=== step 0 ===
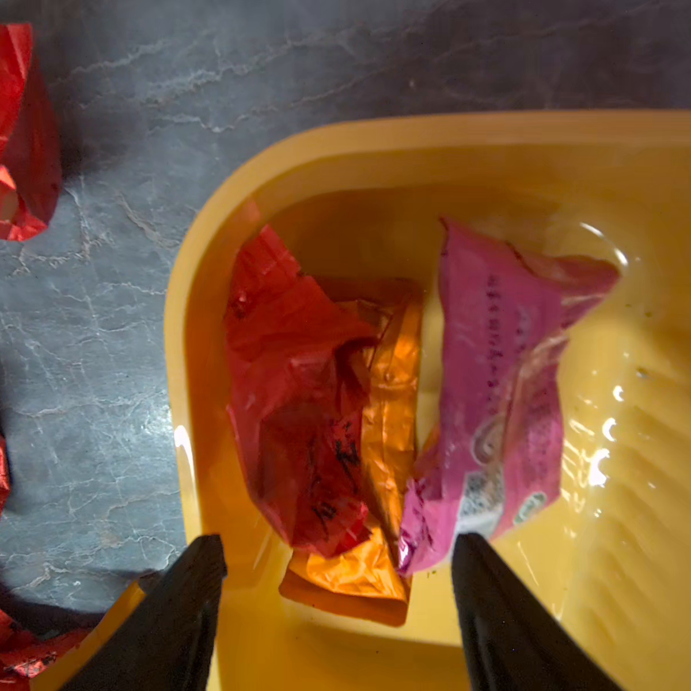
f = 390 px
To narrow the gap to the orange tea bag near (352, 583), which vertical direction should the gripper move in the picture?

down

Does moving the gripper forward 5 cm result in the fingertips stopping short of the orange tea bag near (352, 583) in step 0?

no

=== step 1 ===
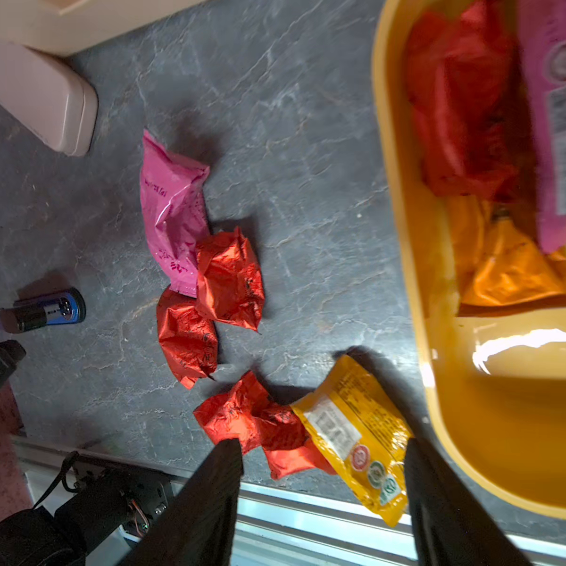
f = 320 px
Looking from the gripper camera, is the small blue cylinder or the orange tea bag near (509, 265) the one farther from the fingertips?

the small blue cylinder

